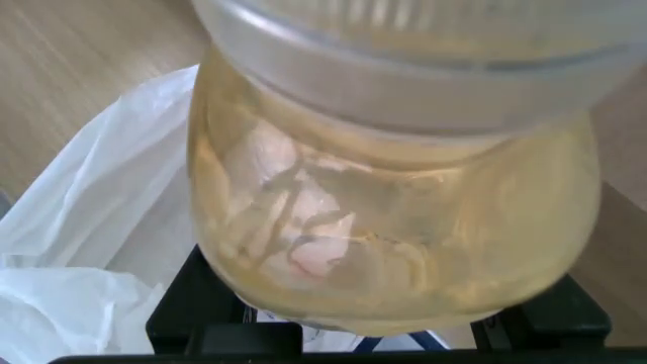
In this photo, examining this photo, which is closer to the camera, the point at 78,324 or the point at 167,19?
the point at 78,324

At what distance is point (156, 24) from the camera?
1.351 ft

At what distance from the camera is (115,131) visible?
25.2cm

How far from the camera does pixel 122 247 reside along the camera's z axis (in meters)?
0.302

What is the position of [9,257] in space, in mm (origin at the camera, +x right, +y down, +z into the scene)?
(-217, 53, 224)

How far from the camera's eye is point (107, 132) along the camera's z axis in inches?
9.82

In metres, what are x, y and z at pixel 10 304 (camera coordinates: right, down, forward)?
(-0.207, 0.082, 0.214)

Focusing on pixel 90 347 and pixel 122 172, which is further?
pixel 122 172

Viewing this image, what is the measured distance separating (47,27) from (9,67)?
2.65 inches

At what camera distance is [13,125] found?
13.85 inches

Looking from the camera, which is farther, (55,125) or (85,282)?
(55,125)

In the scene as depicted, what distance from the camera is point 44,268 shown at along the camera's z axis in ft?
0.776

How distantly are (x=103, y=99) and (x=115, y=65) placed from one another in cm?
4.5

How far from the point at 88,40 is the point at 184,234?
0.278 metres

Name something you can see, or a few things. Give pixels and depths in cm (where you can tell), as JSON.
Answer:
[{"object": "bag", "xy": [91, 232], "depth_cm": 26.1}, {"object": "bottle", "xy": [393, 202]}]

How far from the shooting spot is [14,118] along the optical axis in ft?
1.164

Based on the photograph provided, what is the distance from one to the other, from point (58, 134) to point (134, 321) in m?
0.256

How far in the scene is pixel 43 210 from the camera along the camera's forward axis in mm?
232
